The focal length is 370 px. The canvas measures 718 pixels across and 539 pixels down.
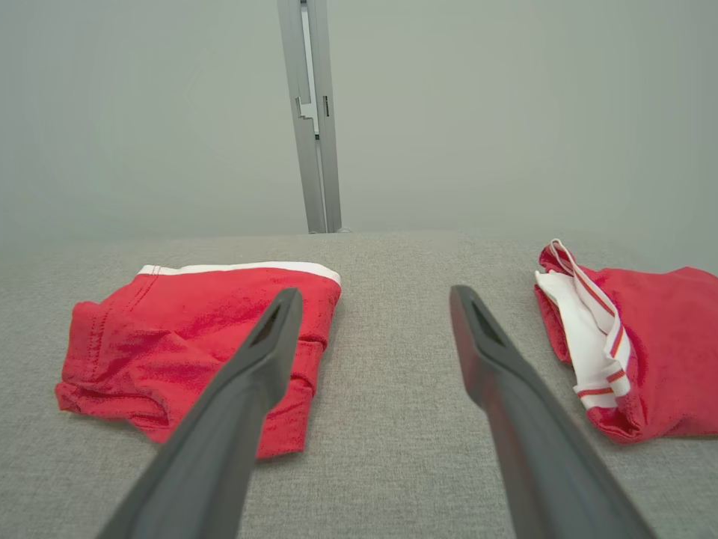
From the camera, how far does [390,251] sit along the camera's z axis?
0.420 m

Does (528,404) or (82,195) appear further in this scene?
(82,195)

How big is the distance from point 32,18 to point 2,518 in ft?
2.621

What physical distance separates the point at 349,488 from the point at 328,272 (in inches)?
6.34

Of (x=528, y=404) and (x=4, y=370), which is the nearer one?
(x=528, y=404)

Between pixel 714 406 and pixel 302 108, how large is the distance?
68.1cm

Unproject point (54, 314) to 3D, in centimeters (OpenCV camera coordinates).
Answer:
(-28.3, 4.1, 33.6)

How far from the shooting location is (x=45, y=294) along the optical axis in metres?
0.369

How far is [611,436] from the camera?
0.663 ft

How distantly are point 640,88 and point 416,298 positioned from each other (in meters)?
0.636

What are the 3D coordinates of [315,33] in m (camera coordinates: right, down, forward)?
(-0.073, -0.402, 0.621)

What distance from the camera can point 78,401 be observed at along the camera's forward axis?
223 mm

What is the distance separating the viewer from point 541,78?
0.632 metres

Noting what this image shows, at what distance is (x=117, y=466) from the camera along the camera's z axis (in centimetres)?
20.7

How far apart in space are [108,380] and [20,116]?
30.72 inches

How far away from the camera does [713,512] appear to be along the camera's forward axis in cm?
17.6

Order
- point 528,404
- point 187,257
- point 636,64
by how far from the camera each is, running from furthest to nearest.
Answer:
point 636,64, point 187,257, point 528,404

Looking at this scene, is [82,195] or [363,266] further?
[82,195]

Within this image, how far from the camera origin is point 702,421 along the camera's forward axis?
0.663 feet

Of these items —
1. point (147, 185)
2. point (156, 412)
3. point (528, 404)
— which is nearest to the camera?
point (528, 404)

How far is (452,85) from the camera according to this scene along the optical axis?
0.648m

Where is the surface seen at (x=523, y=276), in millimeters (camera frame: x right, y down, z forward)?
(161, 7, 361)

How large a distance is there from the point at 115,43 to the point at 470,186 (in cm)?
69.5
